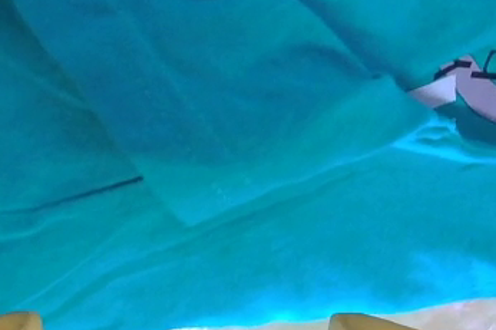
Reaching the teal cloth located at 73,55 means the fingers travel 2.7 centimetres to the left, 2.2 centimetres up and 5.7 centimetres forward.
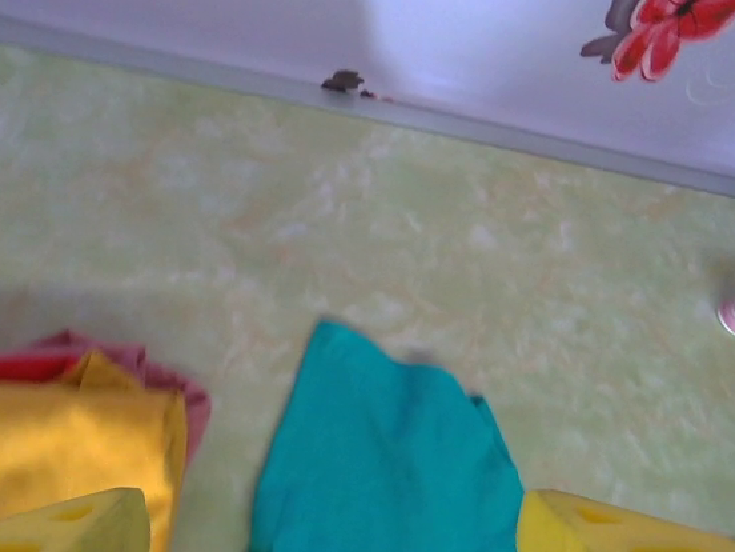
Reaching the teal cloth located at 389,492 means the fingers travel 3.1 centimetres to the right, 15.2 centimetres down and 13.8 centimetres forward.
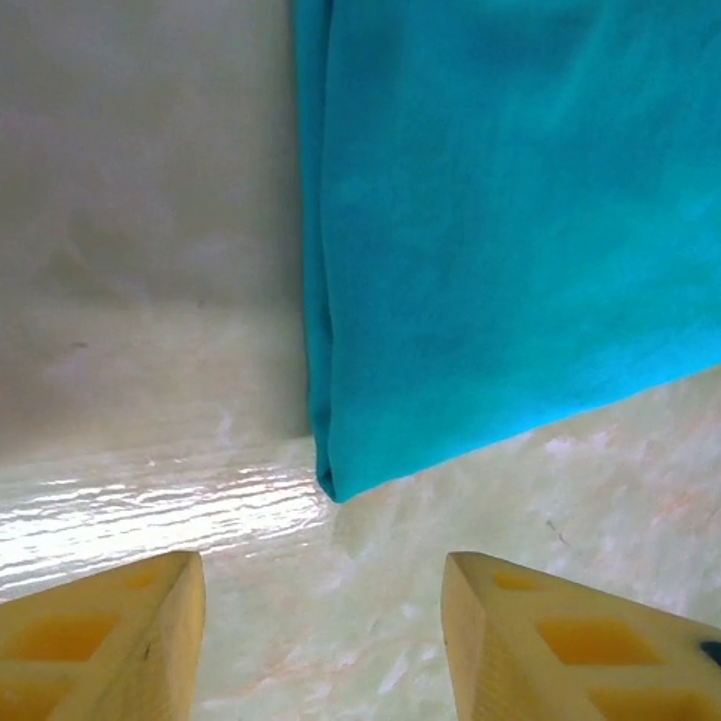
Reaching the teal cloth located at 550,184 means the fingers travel 4.9 centimetres to the right, 4.3 centimetres up and 6.3 centimetres forward.
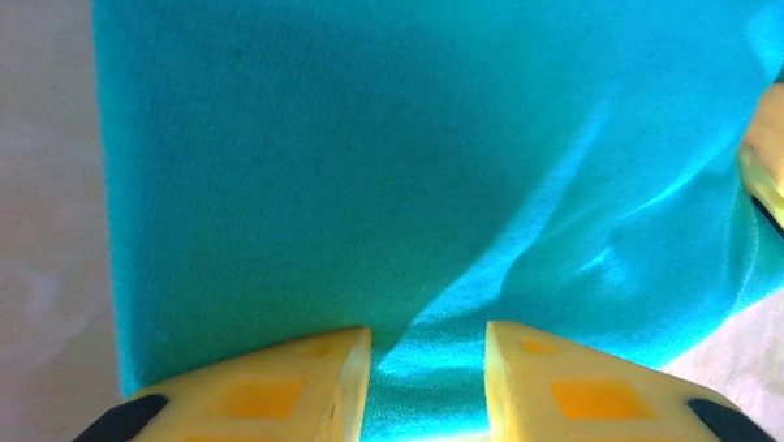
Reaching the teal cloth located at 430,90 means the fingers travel 0.1 centimetres to the right, 4.1 centimetres up and 0.8 centimetres forward.
